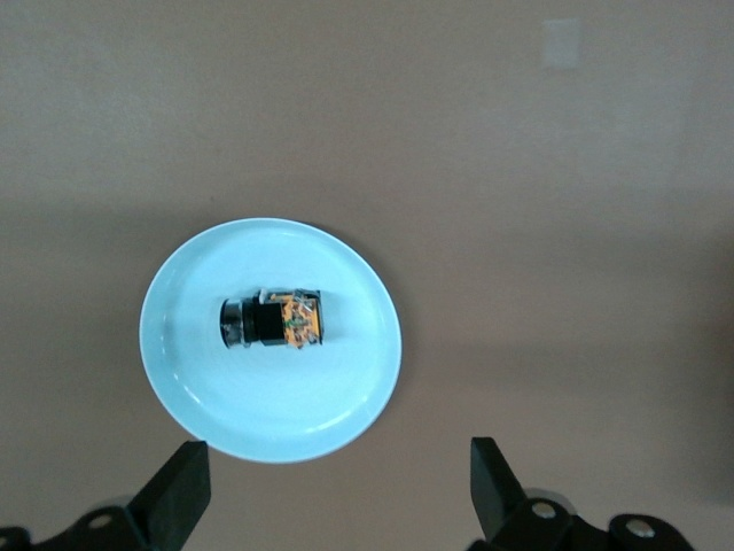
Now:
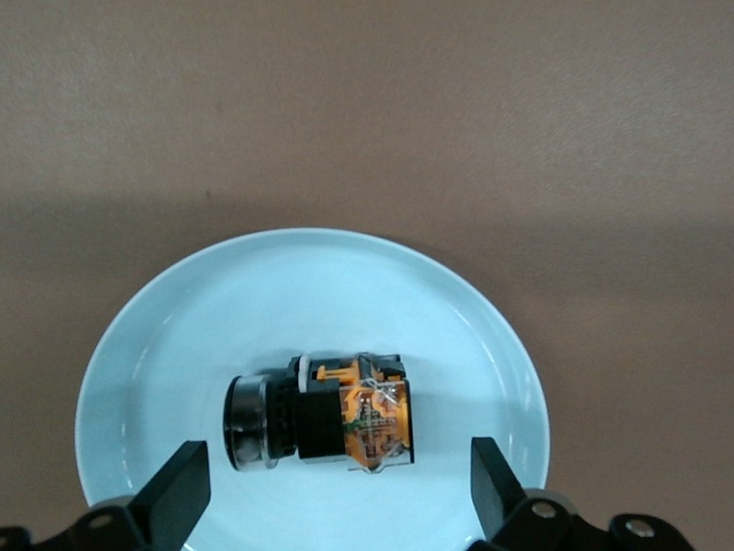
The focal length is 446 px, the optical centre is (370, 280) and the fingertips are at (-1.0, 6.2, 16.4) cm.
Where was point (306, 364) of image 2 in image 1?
[265, 292]
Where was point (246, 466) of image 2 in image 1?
[233, 346]
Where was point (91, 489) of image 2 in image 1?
[146, 357]
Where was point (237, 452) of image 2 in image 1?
[227, 337]
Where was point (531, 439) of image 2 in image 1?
[389, 335]
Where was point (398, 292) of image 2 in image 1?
[318, 254]
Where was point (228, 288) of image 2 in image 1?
[222, 251]
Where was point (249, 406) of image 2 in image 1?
[233, 314]
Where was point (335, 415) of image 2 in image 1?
[278, 317]
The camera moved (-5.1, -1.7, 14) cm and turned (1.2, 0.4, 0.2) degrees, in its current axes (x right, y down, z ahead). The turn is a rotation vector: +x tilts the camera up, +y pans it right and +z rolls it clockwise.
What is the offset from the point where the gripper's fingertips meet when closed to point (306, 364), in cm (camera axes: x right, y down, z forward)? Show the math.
Match in image 1: (265, 292)
Lens distortion: small
Corrected for the turn = (265, 292) rotated by (-1.2, -0.4, -0.2) degrees = (262, 302)
Parallax in y = 302 - 364 = -62 px
Pixels from centre = 302 - 280 = 22 px
Depth = (focal length × move down - pixels from centre × move ahead) / parallax = (446 × (-1.7) - 22 × 14) / (-62) = (-758.2 - 308) / (-62) = -1066.2 / (-62) = 17.2 cm
Right of the camera = (x - centre x) × depth / focal length = (306 - 370) × 17.2 / 446 = -2.5 cm
Down from the camera = (y - centre y) × depth / focal length = (364 - 280) × 17.2 / 446 = 3.2 cm
Offset = (right, down, depth) - fingertips = (-2.5, 3.2, 17.2) - (-1.0, 6.2, 16.4) = (-1.5, -3.0, 0.8) cm
If I closed now, would that point be between the fingertips? no
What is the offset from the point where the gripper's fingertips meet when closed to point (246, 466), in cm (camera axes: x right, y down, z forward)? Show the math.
Match in image 1: (233, 346)
Lens distortion: small
Corrected for the turn = (233, 346) rotated by (-1.2, -0.4, -0.2) degrees = (229, 356)
Parallax in y = 356 - 466 = -110 px
Pixels from centre = 356 - 280 = 76 px
Depth = (focal length × move down - pixels from centre × move ahead) / parallax = (446 × (-1.7) - 76 × 14) / (-110) = (-758.2 - 1064) / (-110) = -1822.2 / (-110) = 16.6 cm
Right of the camera = (x - centre x) × depth / focal length = (246 - 370) × 16.6 / 446 = -4.6 cm
Down from the camera = (y - centre y) × depth / focal length = (466 - 280) × 16.6 / 446 = 6.9 cm
Offset = (right, down, depth) - fingertips = (-4.6, 6.9, 16.6) - (-1.0, 6.2, 16.4) = (-3.6, 0.7, 0.2) cm
If I closed now, would that point be between the fingertips? maybe
